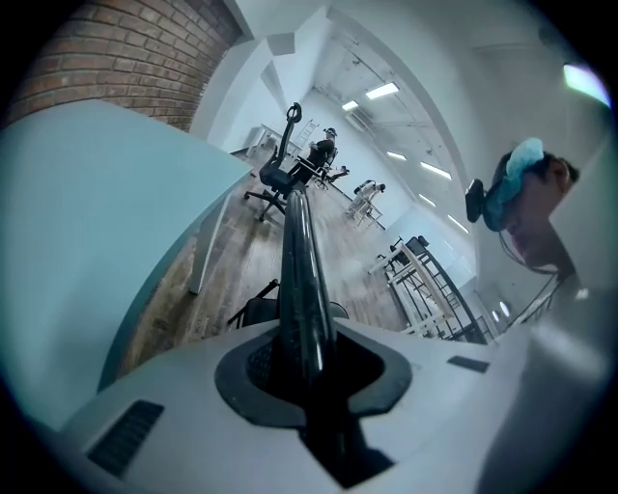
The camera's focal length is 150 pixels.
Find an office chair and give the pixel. 281,178
